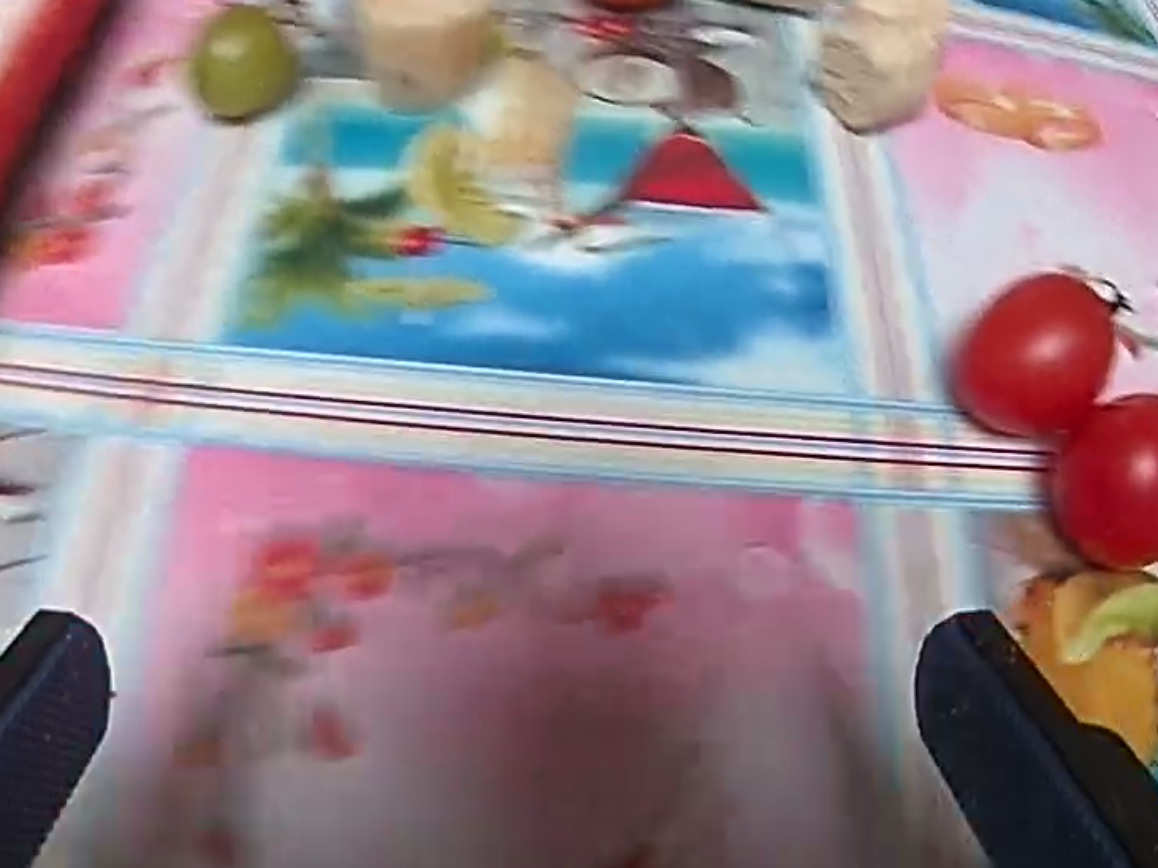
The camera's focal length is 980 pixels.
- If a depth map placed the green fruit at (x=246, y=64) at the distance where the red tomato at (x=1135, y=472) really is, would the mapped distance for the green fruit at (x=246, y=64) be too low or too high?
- too low
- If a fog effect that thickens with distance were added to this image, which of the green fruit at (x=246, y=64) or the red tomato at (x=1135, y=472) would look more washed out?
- the green fruit
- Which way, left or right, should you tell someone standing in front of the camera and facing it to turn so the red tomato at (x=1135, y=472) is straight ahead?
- left
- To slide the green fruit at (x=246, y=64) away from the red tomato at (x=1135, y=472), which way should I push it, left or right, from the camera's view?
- left
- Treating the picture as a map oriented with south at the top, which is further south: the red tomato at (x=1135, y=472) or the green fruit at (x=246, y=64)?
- the green fruit
